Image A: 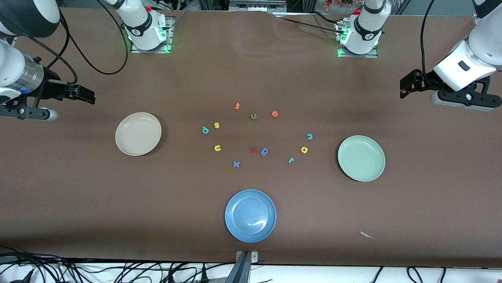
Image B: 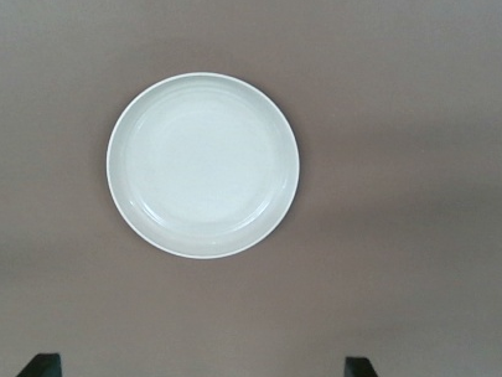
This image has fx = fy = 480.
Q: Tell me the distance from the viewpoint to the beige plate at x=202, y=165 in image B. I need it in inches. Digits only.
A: 20.2
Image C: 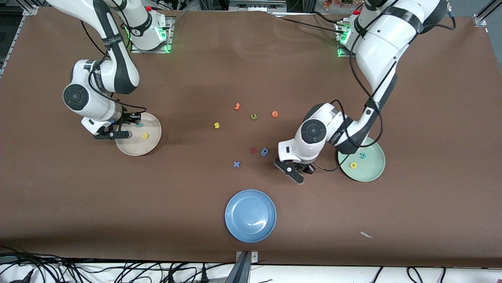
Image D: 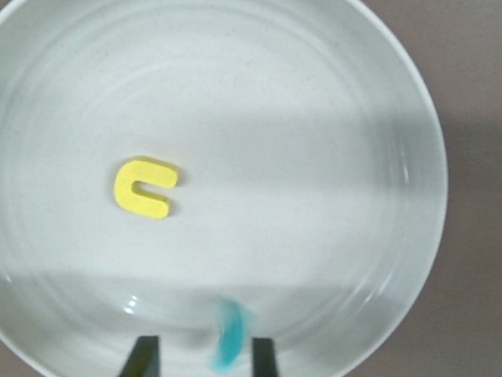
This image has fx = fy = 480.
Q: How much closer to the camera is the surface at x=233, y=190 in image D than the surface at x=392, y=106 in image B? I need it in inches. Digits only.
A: 12.0
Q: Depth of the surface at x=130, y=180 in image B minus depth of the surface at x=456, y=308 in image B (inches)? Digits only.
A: -3.2
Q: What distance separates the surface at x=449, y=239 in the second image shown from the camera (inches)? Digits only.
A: 22.0
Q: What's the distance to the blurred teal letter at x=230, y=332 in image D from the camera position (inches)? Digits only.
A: 8.8
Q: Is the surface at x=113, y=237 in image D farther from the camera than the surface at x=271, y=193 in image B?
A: Nope.
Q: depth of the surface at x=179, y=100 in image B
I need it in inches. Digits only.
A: 19.3
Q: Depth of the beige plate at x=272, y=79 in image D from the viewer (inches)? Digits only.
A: 7.5
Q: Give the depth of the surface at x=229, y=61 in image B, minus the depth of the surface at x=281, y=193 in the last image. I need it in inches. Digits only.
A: 11.0
